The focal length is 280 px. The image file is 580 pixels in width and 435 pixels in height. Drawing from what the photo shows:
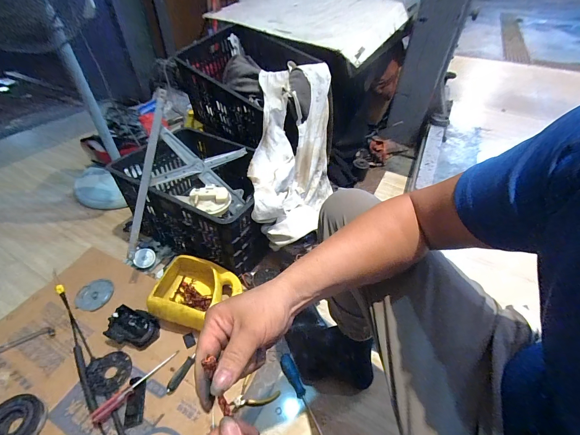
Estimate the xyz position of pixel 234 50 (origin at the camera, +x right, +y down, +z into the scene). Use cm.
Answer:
(-22.3, -66.5, 109.7)

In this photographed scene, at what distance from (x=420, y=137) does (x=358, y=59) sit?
716 mm

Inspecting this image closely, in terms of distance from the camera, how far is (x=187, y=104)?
4.922 feet

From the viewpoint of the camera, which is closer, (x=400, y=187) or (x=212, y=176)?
(x=212, y=176)

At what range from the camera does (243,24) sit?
118.4 cm

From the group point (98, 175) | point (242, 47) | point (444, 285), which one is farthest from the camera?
point (98, 175)

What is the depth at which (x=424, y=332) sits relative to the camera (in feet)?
1.25

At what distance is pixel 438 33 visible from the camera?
50.35 inches

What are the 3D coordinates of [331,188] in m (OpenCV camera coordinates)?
(0.179, -0.126, 1.189)

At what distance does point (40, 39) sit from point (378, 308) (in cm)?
115.6

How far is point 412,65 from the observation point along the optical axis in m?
1.38

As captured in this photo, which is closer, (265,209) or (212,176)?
(265,209)

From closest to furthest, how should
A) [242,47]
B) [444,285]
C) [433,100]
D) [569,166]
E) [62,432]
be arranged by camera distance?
[569,166], [444,285], [62,432], [242,47], [433,100]

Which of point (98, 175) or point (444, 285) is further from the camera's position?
point (98, 175)

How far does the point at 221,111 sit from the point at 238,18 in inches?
18.93

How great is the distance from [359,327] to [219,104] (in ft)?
2.95

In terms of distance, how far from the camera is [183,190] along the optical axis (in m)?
1.17

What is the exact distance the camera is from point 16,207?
113.1cm

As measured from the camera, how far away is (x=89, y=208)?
1.12 m

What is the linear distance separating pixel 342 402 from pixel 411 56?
1.48 m

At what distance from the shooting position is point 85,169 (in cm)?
132.4

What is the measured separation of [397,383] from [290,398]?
0.39 metres

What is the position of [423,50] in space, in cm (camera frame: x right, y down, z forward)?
(64.5, -80.5, 132.5)
